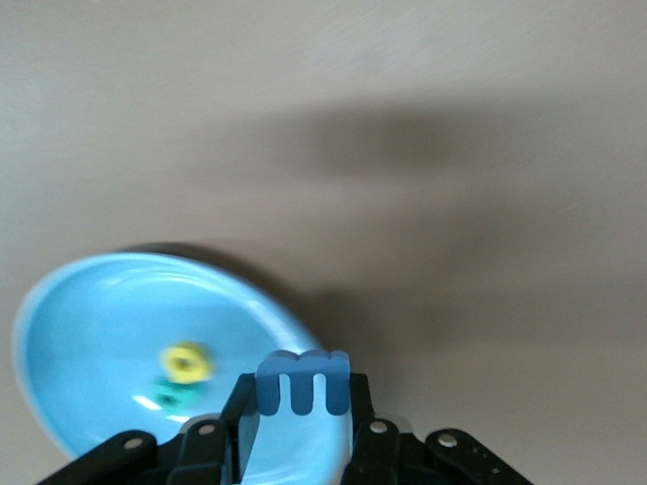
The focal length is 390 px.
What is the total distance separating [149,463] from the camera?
0.347 ft

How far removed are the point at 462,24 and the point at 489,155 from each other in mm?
53

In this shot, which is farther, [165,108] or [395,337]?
[395,337]

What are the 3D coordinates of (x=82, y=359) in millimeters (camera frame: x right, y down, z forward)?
(-150, 69, 238)

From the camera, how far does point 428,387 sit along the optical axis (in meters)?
0.220

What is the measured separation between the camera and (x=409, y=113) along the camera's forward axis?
0.552ft

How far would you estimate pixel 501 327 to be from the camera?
19.9 centimetres

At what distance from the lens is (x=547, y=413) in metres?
0.215

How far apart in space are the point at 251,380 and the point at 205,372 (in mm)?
89

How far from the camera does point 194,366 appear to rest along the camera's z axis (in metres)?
0.227

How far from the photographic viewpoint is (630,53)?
5.82 inches

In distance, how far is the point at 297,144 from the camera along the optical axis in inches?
7.11

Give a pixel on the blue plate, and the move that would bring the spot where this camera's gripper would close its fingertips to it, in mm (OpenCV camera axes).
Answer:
(90,322), offset (-128, -18, 63)

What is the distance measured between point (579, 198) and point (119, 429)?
0.972 feet

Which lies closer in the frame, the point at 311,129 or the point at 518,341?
the point at 311,129

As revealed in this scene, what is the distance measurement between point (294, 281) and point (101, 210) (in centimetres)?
11.1

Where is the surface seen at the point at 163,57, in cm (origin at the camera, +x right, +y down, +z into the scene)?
(-7.4, -8.6, 17.5)

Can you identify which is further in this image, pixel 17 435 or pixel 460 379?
pixel 17 435
